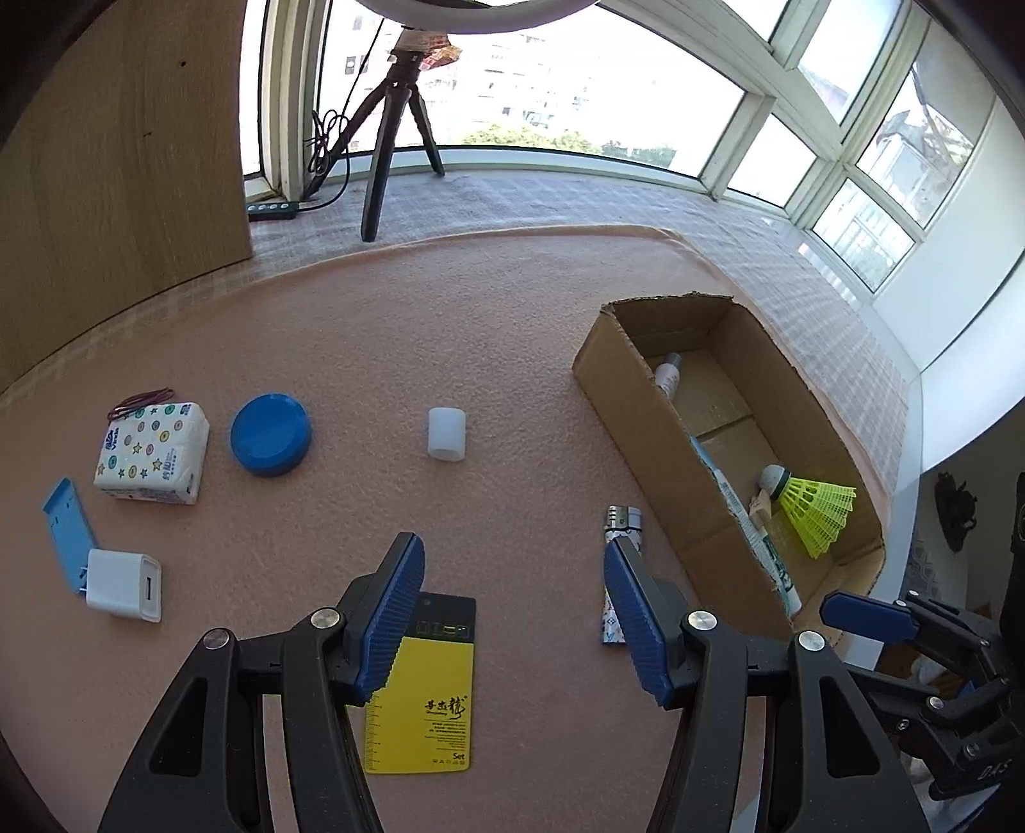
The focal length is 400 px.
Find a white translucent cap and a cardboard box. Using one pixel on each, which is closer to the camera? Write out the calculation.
White translucent cap: at (446, 423), depth ≈ 22.3 cm
Cardboard box: at (749, 406), depth ≈ 31.4 cm
Comparison: 22.3 < 31.4
Closer: white translucent cap
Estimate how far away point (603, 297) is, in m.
0.35
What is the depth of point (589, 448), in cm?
25.3
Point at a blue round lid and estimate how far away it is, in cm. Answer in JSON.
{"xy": [272, 432], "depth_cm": 19.0}
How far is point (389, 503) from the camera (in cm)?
20.2
